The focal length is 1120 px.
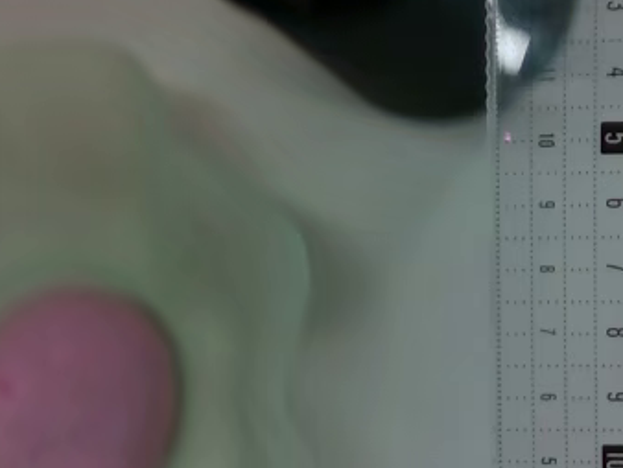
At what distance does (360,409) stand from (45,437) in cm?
9.0

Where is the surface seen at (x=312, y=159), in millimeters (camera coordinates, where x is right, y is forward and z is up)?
(0, 348, 23)

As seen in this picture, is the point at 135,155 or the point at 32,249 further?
the point at 32,249

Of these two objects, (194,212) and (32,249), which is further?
(32,249)

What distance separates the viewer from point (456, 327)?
1.070 feet

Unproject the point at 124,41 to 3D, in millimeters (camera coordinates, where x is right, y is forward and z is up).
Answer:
(-63, 378, 65)

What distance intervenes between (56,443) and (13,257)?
0.085 m

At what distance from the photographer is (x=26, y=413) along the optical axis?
0.317 m

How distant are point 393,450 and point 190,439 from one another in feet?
0.208

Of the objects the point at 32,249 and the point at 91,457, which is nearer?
the point at 91,457

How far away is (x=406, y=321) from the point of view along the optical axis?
0.332 metres

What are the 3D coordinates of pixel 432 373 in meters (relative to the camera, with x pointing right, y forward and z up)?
(0.035, 0.327, -0.040)

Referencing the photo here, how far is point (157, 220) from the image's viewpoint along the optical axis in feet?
1.134

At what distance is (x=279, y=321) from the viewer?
306 millimetres

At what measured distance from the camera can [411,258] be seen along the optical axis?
33.3cm

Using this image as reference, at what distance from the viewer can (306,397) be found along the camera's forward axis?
0.339m

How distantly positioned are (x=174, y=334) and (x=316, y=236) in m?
0.055

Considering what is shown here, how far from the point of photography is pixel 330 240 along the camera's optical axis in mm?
342

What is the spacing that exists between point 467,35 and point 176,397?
143 millimetres

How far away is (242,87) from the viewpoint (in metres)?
0.359
